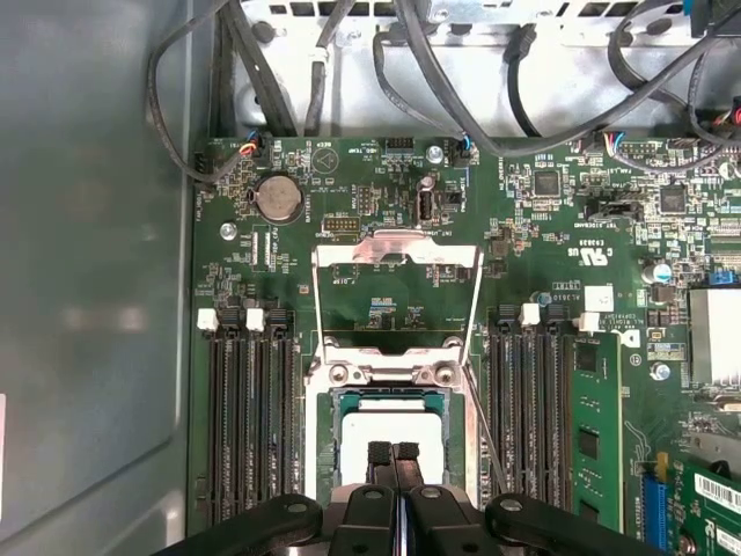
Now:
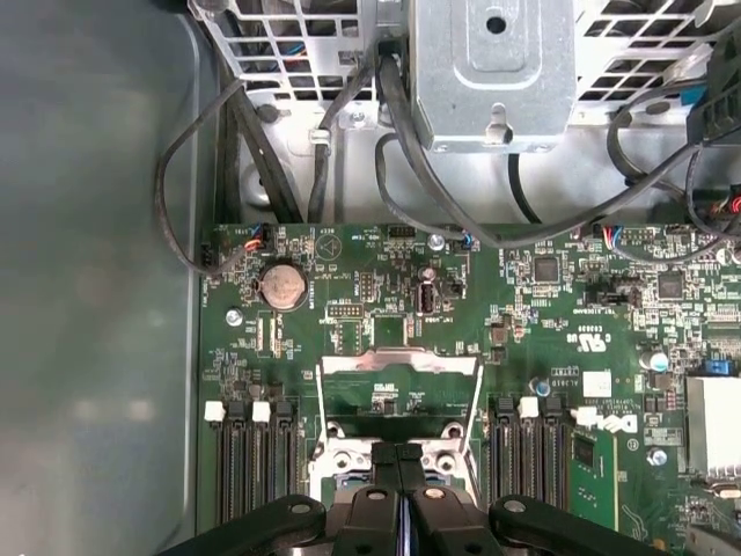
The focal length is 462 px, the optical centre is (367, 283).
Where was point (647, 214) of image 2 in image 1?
[649, 132]
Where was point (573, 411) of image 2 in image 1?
[575, 320]
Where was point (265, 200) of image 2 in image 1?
[261, 119]
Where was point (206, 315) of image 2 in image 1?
[200, 229]
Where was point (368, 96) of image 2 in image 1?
[366, 10]
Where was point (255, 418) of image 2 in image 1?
[249, 326]
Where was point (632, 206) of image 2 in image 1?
[634, 124]
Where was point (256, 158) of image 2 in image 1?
[251, 73]
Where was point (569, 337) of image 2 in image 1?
[570, 251]
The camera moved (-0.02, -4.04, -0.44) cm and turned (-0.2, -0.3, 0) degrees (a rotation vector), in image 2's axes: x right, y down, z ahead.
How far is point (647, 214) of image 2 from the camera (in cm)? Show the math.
Match in image 1: (649, 132)
Lens distortion: small
With the camera's turn undone = (649, 132) rotated by (0.2, 0.3, 0) degrees = (653, 130)
Shift in y = 130 − 214 = -84 px
Pixels from centre = 130 − 283 = -153 px
Depth = (focal length × move down − pixels from centre × move ahead) / shift = (462 × (-4.04) − (-153) × (-0.44)) / (-84) = (-1866.48 − 67.32) / (-84) = -1933.8 / (-84) = 23.0 cm
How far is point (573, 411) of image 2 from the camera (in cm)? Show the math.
Match in image 1: (575, 320)
Lens distortion: small
With the camera's turn undone = (575, 320) rotated by (0.2, 0.3, 0) degrees = (578, 318)
Shift in y = 318 − 411 = -93 px
Pixels from centre = 318 − 283 = 35 px
Depth = (focal length × move down − pixels from centre × move ahead) / shift = (462 × (-4.04) − 35 × (-0.44)) / (-93) = (-1866.48 − (-15.4)) / (-93) = -1851.08 / (-93) = 19.9 cm
